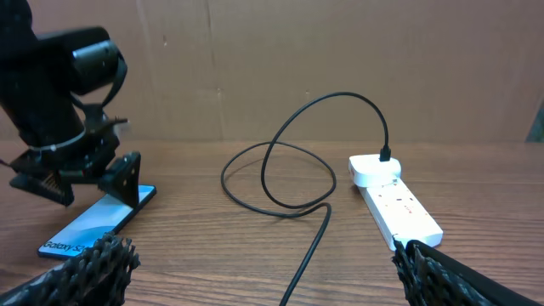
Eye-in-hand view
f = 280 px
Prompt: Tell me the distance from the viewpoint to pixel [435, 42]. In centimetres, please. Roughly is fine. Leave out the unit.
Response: 52

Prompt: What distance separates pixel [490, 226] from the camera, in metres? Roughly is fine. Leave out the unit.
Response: 0.35

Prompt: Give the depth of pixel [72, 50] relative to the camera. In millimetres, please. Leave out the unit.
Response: 280

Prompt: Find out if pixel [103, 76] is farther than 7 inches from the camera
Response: Yes.

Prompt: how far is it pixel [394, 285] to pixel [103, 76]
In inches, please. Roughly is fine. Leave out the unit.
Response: 15

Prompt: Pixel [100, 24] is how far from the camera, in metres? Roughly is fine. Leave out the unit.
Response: 0.57

